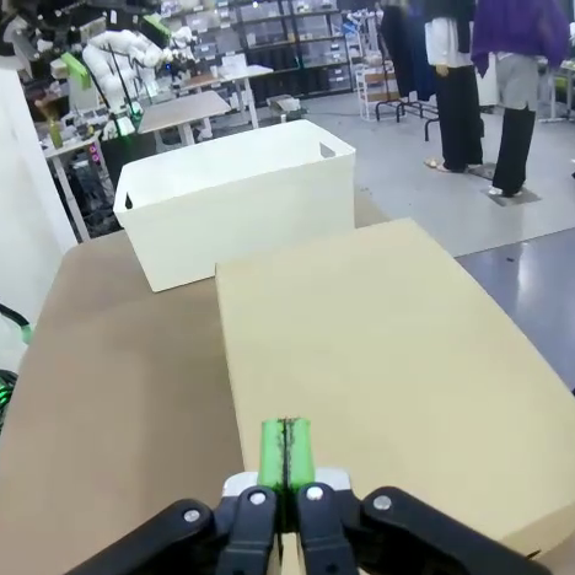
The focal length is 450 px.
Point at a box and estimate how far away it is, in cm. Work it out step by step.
Position in the image: (267, 189)
Edge pixels: (128, 232), (352, 166)
Apparent span = √((352 − 128)² + (232 − 166)²) = 234 px
True span ≈ 32.9 cm
Depth = focal length × true span / apparent span = 450 × 32.9 / 234 = 63.3 cm
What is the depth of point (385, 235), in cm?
43.1
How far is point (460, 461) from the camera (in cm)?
22.2
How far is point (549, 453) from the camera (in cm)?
20.6
